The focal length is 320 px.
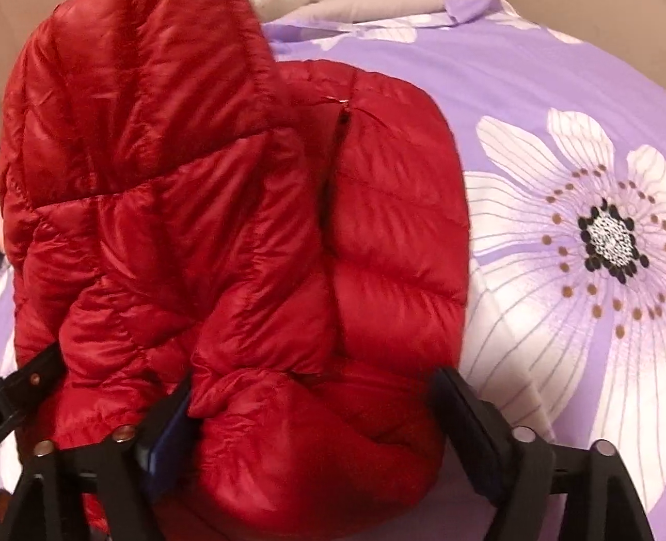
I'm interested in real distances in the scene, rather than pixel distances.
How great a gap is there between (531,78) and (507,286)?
0.205 m

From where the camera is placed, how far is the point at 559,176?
13.5cm

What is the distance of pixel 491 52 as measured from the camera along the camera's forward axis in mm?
231

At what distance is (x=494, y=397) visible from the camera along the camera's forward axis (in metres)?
0.096

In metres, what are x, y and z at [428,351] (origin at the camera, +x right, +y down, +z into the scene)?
(0.030, 0.025, 0.095)

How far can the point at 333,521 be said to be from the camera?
0.204 feet

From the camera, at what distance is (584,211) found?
0.120 metres

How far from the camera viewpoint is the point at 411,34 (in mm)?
295

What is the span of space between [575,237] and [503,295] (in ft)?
0.164

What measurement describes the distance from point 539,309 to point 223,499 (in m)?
0.123

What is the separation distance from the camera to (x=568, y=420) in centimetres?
8.0

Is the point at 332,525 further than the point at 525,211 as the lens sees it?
No

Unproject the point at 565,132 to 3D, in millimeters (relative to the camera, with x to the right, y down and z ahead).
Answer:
(148, -90, 151)

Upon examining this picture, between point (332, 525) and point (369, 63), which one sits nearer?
point (332, 525)

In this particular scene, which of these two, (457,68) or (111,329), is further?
(457,68)

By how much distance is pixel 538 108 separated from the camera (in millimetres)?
170

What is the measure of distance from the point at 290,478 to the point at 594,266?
13.9 centimetres
